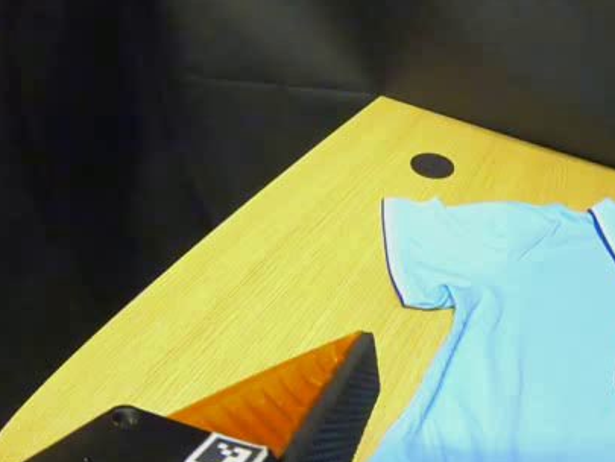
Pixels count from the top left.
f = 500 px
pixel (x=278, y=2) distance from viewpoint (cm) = 60
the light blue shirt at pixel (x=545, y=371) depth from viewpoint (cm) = 32
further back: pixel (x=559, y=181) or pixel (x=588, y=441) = pixel (x=559, y=181)
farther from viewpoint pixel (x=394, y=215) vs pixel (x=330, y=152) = pixel (x=330, y=152)
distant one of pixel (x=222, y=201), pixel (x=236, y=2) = pixel (x=222, y=201)
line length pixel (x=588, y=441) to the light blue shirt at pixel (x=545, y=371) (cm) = 7
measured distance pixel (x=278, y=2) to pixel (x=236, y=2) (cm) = 7
